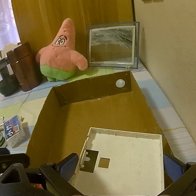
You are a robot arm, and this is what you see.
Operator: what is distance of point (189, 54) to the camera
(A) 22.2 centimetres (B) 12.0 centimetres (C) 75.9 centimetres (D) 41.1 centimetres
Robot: A
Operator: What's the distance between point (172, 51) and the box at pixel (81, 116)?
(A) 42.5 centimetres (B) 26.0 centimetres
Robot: B
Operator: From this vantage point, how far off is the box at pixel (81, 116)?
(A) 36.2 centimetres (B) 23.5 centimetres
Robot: A
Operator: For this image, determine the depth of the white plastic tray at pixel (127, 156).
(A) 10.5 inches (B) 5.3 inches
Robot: B
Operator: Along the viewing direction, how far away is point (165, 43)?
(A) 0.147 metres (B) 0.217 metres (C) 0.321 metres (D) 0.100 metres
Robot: C
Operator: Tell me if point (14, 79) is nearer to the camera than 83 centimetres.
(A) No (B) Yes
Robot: B
